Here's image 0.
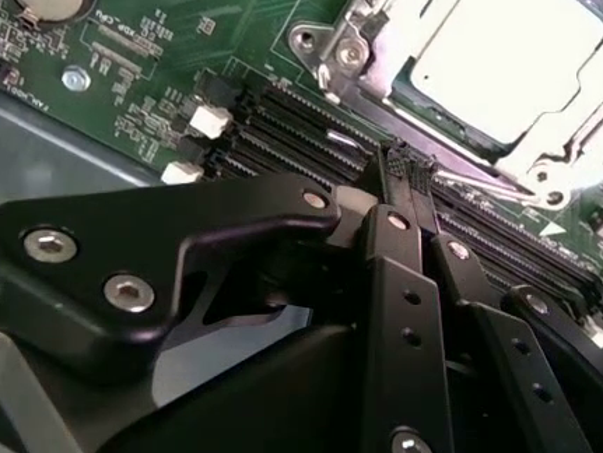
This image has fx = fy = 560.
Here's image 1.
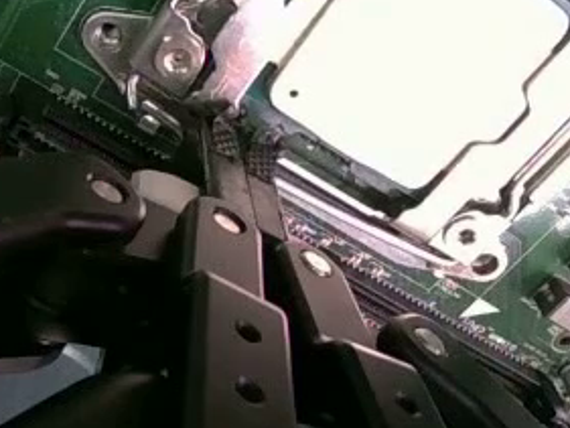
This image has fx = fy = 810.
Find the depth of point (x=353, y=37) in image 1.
I'd say 0.143m.

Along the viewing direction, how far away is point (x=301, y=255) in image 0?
Somewhere near 0.109m.

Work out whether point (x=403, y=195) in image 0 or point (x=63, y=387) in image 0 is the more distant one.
Point (x=403, y=195) in image 0.

